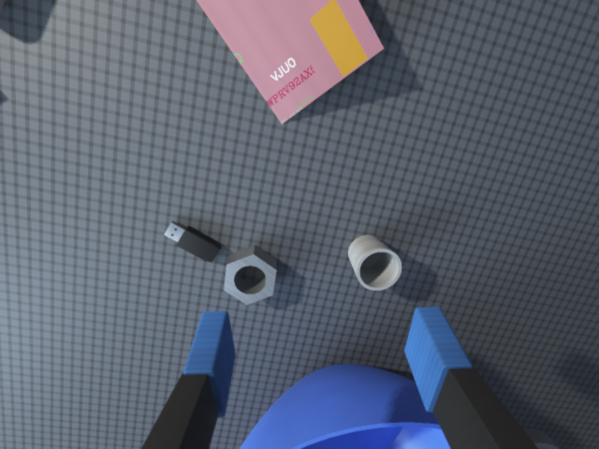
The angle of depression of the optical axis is 72 deg.
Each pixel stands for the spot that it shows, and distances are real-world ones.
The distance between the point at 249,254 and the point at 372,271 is 4.0 inches.
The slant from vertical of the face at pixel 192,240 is 89 deg.
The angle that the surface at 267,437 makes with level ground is 73 deg.
